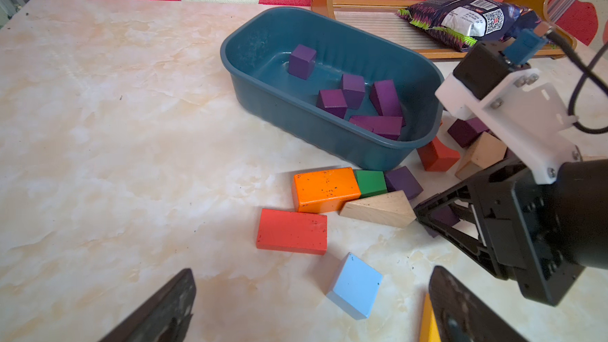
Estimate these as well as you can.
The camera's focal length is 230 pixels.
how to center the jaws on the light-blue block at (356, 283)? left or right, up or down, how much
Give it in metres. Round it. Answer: 0.03 meters to the right, 0.07 meters down
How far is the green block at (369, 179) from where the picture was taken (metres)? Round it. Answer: About 0.24 meters
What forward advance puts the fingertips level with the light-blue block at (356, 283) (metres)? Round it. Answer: About 0.05 meters
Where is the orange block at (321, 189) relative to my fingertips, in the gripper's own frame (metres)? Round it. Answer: 0.01 meters to the right, 0.04 meters down, 0.11 meters forward
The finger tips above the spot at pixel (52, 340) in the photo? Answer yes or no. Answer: Yes
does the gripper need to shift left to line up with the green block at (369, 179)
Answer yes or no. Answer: No
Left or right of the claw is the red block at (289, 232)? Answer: Left
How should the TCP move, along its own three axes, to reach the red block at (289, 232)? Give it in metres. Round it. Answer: 0.02 meters to the left, 0.06 meters down, 0.08 meters forward
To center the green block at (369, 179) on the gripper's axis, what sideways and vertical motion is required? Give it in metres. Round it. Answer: 0.06 meters to the right, 0.05 meters down
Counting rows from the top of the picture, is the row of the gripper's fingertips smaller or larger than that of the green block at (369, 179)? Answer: Larger
